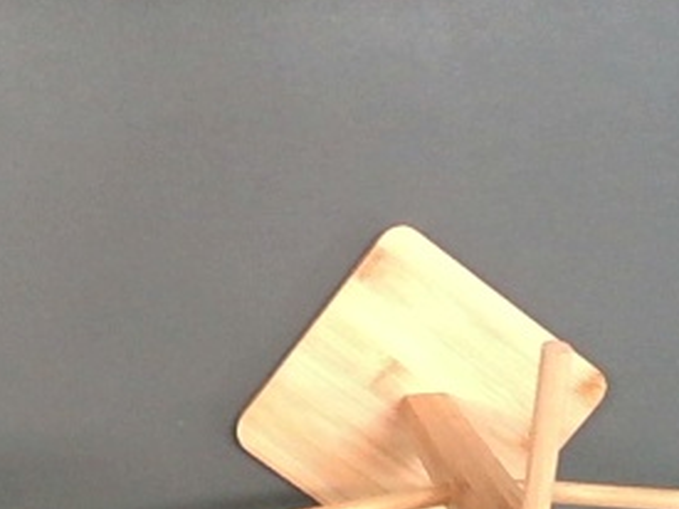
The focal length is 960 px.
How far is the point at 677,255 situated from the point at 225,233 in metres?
0.258

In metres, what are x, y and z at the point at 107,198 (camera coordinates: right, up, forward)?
(-0.134, 0.032, 0.542)

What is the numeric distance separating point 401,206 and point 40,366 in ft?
0.757

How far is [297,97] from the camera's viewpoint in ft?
1.798

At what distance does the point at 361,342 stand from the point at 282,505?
0.111 m

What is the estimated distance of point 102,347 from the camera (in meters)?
0.550

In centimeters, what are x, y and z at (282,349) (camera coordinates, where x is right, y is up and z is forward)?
(-3.4, -5.6, 56.1)

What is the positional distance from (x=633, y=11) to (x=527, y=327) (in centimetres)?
18.4

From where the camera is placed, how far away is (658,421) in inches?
23.21

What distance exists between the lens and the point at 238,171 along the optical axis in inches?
21.59

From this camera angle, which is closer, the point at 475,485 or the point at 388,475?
the point at 475,485

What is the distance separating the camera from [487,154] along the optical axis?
1.847 ft

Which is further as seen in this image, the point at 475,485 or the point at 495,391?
the point at 495,391

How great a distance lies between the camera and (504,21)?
55.7 centimetres

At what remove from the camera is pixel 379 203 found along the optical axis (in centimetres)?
55.9

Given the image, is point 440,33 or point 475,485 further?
point 440,33

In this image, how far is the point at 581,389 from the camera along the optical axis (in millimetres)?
575

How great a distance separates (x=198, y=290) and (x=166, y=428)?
0.086 metres

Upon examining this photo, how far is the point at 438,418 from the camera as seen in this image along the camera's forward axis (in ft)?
1.674

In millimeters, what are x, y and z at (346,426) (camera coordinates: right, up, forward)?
(3, -100, 559)

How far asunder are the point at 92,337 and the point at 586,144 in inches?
11.93
